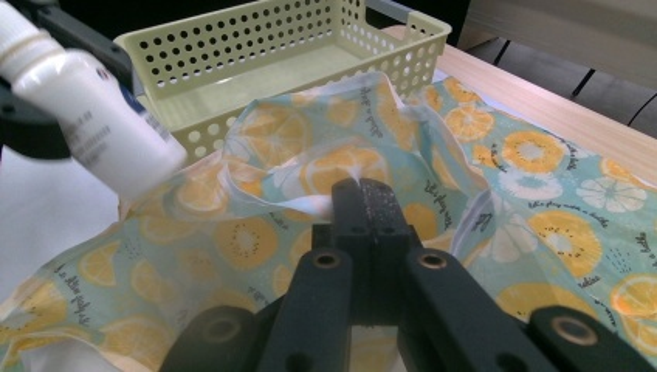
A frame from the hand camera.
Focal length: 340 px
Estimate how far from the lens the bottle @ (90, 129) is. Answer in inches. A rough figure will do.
4

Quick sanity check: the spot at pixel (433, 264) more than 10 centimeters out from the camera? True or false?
false

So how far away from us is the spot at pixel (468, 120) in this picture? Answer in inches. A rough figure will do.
13

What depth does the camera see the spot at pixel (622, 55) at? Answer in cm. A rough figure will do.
115

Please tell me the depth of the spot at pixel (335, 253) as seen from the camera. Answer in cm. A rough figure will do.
7

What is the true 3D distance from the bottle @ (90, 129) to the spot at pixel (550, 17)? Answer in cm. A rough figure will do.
161

